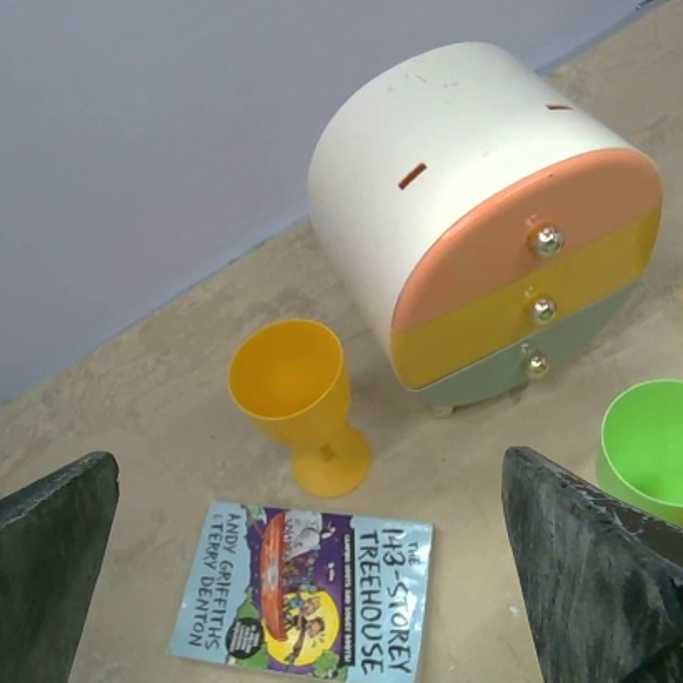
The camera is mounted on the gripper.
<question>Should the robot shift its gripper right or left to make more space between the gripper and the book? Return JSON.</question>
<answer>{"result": "right"}</answer>
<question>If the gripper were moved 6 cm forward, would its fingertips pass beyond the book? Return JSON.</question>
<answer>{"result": false}</answer>
